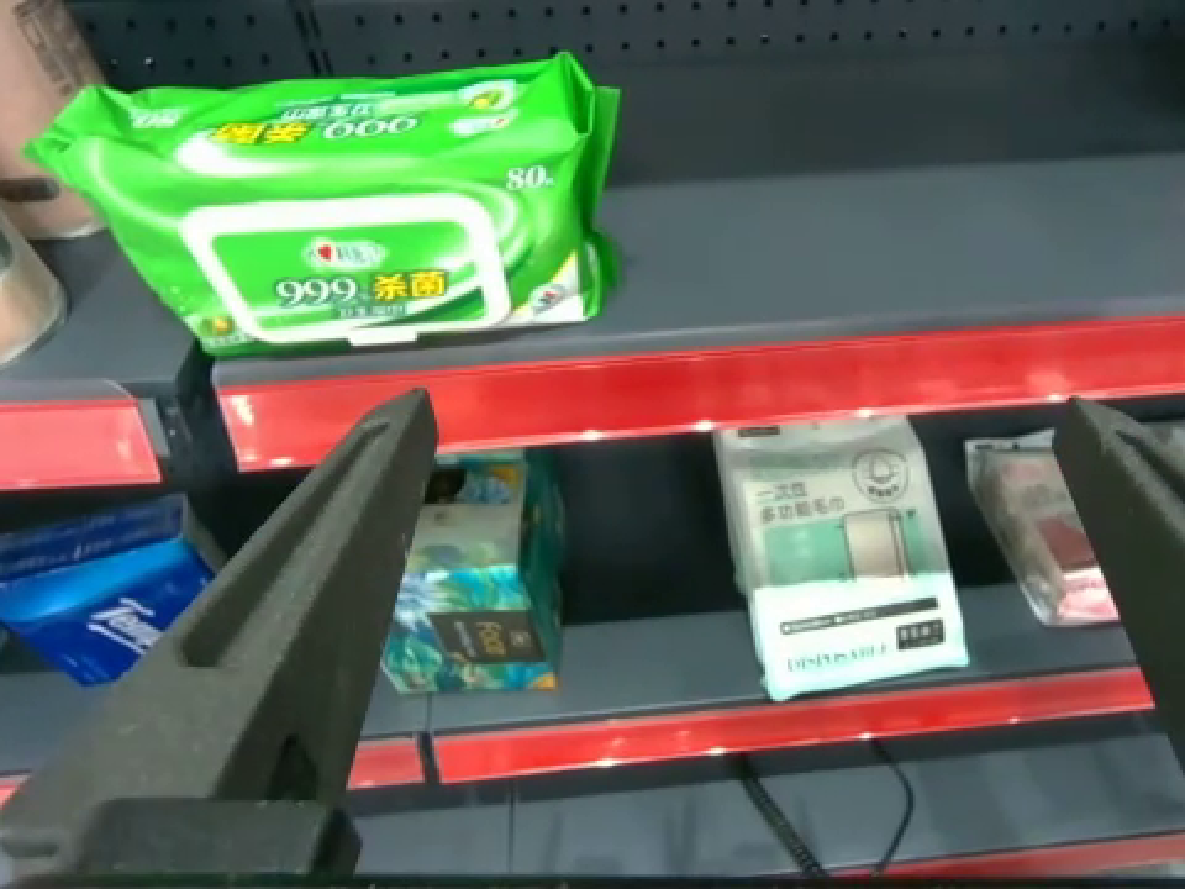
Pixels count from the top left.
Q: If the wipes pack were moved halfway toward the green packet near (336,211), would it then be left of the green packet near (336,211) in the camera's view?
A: no
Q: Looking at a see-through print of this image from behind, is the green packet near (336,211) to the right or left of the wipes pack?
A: right
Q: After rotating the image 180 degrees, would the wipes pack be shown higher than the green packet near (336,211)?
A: yes
